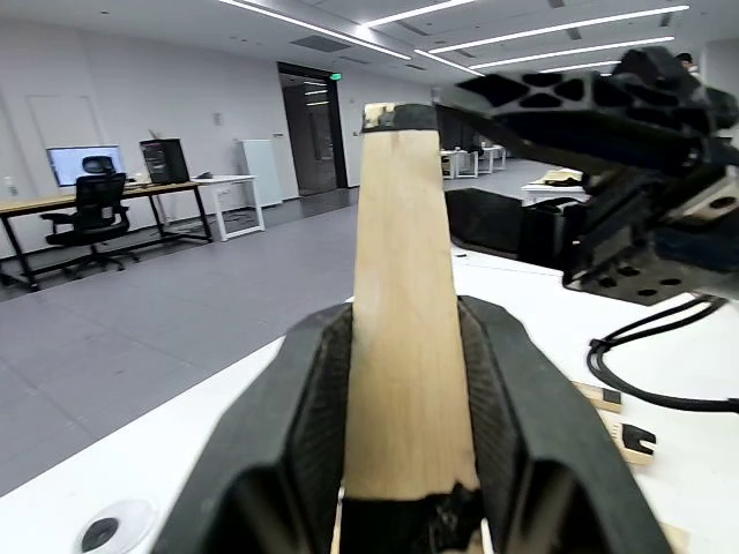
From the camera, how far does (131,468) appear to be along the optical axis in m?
0.33

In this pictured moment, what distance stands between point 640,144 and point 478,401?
102 mm

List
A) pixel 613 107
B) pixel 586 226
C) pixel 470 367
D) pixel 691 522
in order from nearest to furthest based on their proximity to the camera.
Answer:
pixel 470 367, pixel 613 107, pixel 586 226, pixel 691 522

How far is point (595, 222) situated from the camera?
0.16 m

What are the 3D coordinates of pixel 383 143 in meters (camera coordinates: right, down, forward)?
(-0.001, -0.049, 0.114)

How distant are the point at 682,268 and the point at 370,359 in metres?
0.12

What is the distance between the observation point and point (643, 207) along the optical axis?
12.9cm

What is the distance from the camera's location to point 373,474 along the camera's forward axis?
7.2 centimetres

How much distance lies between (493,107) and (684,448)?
35.6 centimetres

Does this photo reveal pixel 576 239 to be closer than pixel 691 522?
Yes

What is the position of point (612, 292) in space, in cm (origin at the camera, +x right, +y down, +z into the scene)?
(10.2, -0.1, 15.9)

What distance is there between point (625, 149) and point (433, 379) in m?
0.10

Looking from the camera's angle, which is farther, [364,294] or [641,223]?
[641,223]

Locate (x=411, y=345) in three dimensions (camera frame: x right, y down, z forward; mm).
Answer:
(6, 12, 83)

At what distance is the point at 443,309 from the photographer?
0.09 meters

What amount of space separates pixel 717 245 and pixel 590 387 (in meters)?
0.27

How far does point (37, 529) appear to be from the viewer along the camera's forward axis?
0.28 m

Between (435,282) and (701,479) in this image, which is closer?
(435,282)

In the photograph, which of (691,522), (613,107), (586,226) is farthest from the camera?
(691,522)

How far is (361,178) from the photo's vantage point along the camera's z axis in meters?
0.11

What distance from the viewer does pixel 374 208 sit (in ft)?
0.34

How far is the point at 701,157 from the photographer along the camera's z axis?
11.1 centimetres
